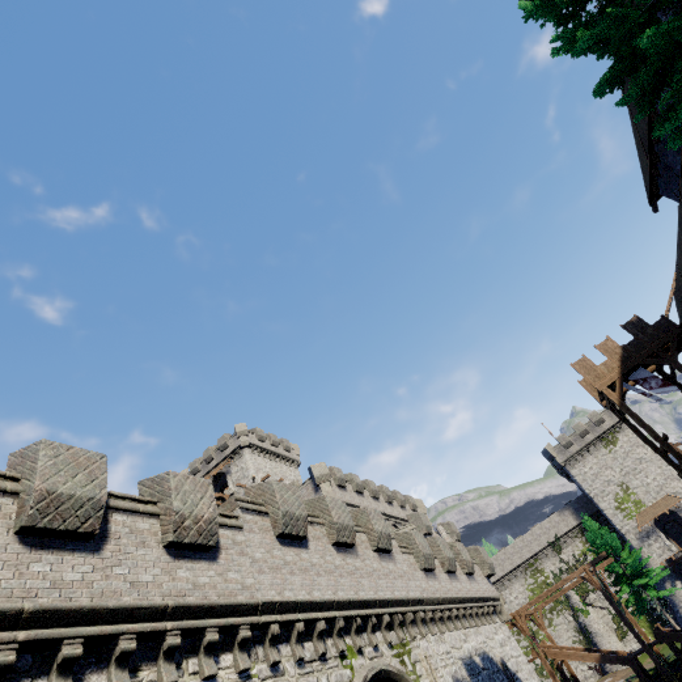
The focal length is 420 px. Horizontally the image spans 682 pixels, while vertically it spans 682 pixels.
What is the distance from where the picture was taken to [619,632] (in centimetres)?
4544

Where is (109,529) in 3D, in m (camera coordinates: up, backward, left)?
(-4.02, -9.21, 4.87)

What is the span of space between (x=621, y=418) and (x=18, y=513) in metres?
30.3

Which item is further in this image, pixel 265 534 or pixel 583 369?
pixel 583 369

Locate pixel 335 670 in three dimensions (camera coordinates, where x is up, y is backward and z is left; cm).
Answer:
(-948, -1191, 10)

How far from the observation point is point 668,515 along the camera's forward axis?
46.0 metres

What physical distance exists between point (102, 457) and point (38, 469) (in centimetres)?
138

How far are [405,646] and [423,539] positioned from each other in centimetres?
617

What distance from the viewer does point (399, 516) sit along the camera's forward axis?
43322mm

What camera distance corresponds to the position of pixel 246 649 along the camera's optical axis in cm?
1028

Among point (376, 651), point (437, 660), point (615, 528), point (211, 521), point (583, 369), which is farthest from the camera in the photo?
point (615, 528)

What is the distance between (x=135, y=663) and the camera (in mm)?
8274

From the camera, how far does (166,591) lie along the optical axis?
9.22 metres

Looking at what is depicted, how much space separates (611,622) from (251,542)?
183 ft

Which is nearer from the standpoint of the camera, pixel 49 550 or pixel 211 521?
pixel 49 550

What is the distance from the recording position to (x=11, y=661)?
21.9 ft

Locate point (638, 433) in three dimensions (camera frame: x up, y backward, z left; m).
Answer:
(-5.94, -25.15, -18.88)

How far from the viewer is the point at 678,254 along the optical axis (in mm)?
23715

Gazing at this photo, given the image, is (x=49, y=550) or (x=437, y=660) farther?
(x=437, y=660)

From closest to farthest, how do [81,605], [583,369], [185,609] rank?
[81,605] < [185,609] < [583,369]

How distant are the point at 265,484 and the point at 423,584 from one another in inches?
397

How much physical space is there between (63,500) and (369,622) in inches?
426

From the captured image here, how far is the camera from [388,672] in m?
13.3
